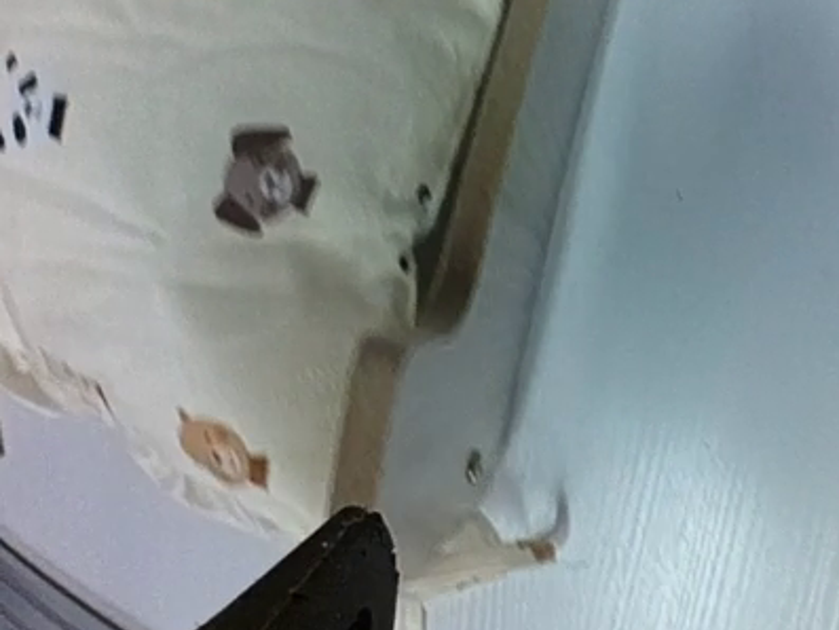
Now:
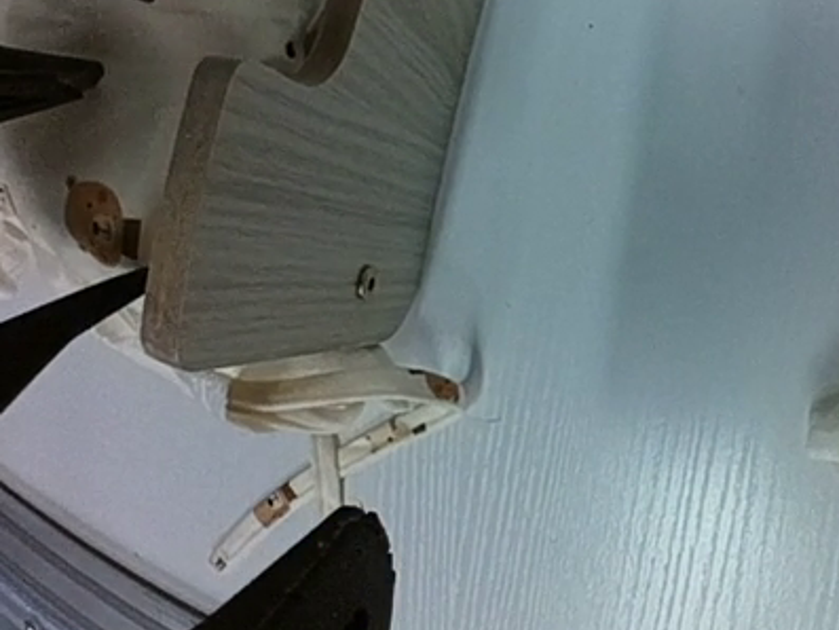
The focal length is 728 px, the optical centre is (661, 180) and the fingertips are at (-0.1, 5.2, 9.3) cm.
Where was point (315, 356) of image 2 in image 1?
[436, 546]
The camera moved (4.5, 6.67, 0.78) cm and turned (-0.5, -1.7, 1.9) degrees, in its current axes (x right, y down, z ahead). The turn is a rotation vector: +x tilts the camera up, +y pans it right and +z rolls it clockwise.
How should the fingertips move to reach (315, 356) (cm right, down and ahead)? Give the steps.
Match in image 1: (436, 546)
Lens distortion: too large to triangulate
Estimated depth: about 21.1 cm
Right of the camera: about -11.1 cm
Down from the camera: about 5.6 cm
Offset = (right, down, depth) - fingertips = (-11.1, 5.6, 21.1) - (-0.1, 5.2, 9.3) = (-11.0, 0.4, 11.8) cm
If I closed now, would that point be between the fingertips? no
